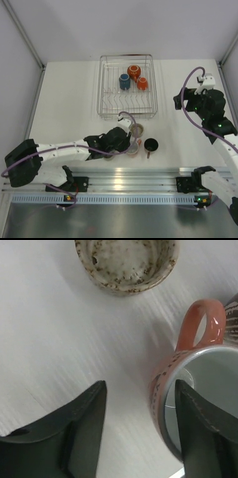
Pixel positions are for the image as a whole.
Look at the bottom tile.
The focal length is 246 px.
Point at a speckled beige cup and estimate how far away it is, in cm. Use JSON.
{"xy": [127, 245], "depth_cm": 19.8}
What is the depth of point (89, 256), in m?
0.19
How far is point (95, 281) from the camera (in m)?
0.17
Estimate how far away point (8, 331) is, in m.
0.19
